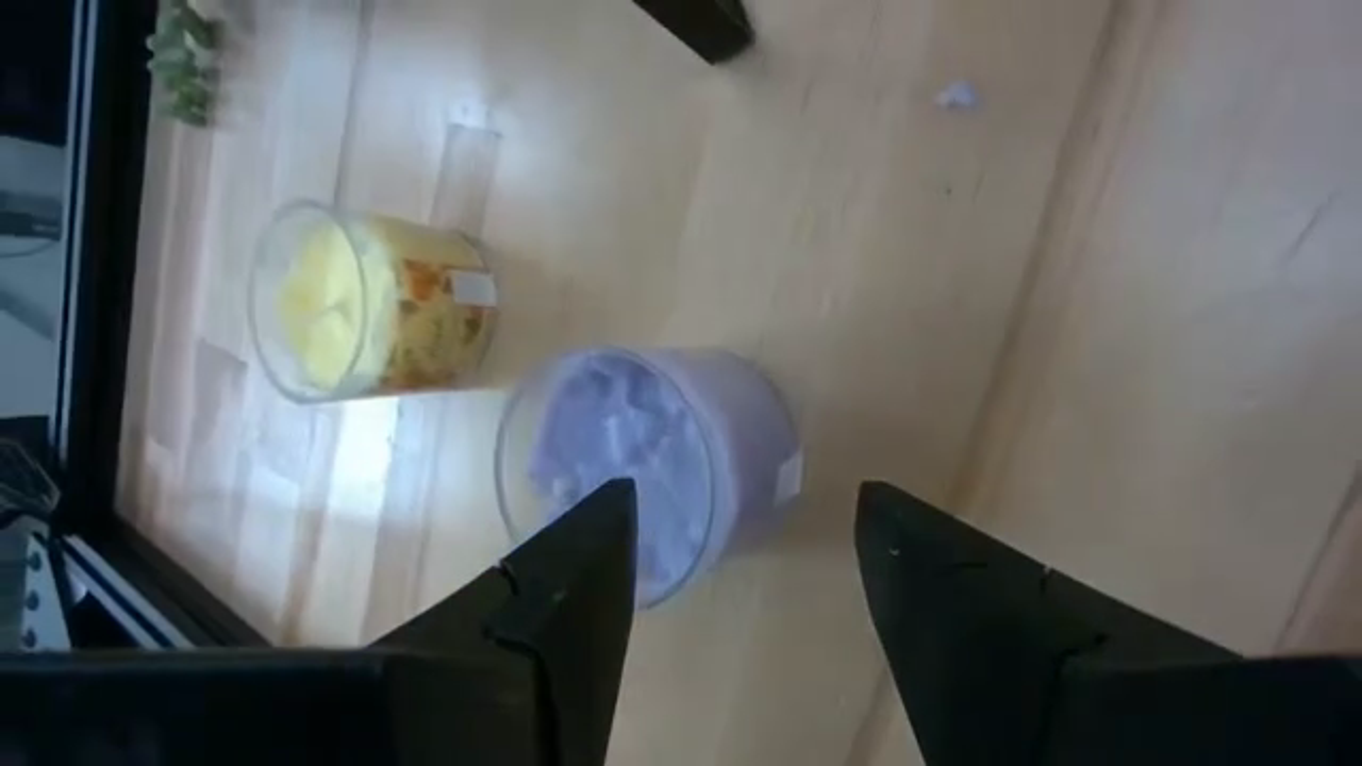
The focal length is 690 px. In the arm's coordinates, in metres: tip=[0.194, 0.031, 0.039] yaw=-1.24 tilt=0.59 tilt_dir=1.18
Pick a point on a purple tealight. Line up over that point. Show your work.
Purple tealight: at (637, 460)
Spot straight below the gripper: (831, 481)
Error right in the image ≈ -0.028 m
Error up in the image ≈ 0.007 m
Image right, in the arm's axes = (cos(yaw), sin(yaw)) = (cos(-1.24), sin(-1.24)) = (0.325, -0.946)
Image up, in the arm's axes = (-sin(yaw), cos(yaw)) = (0.946, 0.325)
Move = error right * image right + error up * image up = -0.028 * (0.325, -0.946) + 0.007 * (0.946, 0.325) = (-0.002, 0.029) m
Goal = tip + move = (0.194, 0.031) + (-0.002, 0.029) = (0.192, 0.060) m
Distance to move = sqrt((-0.002)^2 + 0.029^2) = 0.029 m
Lined up before the move (within 0.02 m)? 0.029 >= 0.02, so no
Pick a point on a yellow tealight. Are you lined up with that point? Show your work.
Yellow tealight: at (375, 298)
Spot straight below the gripper: (831, 481)
Error right in the image ≈ -0.100 m
Error up in the image ≈ 0.043 m
Image right, in the arm's axes = (cos(yaw), sin(yaw)) = (cos(-1.24), sin(-1.24)) = (0.325, -0.946)
Image up, in the arm's axes = (-sin(yaw), cos(yaw)) = (0.946, 0.325)
Move = error right * image right + error up * image up = -0.100 * (0.325, -0.946) + 0.043 * (0.946, 0.325) = (0.008, 0.109) m
Goal = tip + move = (0.194, 0.031) + (0.008, 0.109) = (0.202, 0.140) m
Distance to move = sqrt(0.008^2 + 0.109^2) = 0.109 m
Lined up (within 0.02 m)? 0.109 >= 0.02, so no
